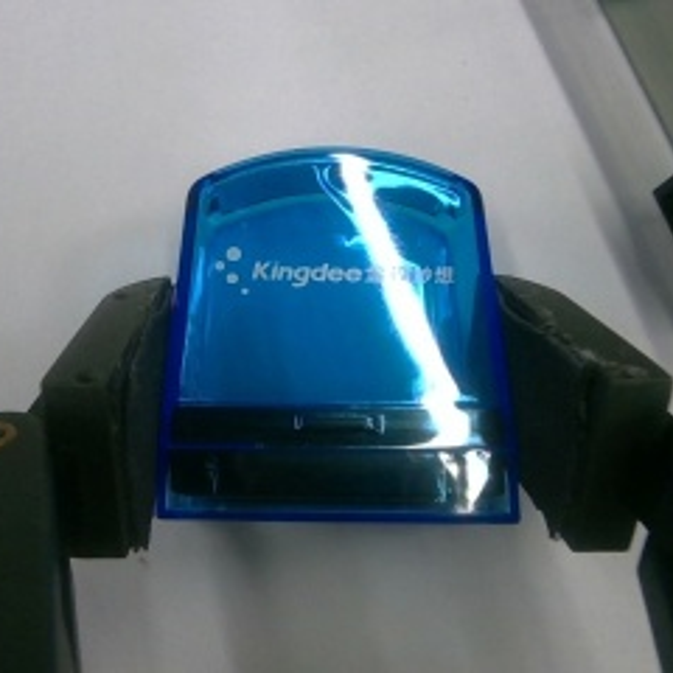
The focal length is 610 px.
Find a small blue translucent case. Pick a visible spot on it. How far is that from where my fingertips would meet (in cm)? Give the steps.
Where the fingertips would meet: at (330, 371), depth ≈ 11.2 cm
Small blue translucent case: at (337, 391), depth ≈ 8.2 cm
Ahead = object depth - fingertip depth = 8.2 - 11.2 = -3.0 cm
Right of the fingertips ≈ -0.1 cm
Down from the fingertips ≈ 0.1 cm
Straight-line distance = √(ahead² + right² + down²) = √((-3.0)² + (-0.1)² + 0.1²) = 3.0 cm
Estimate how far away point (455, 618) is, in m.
0.097
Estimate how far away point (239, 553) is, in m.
0.100
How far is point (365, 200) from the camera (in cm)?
8.9
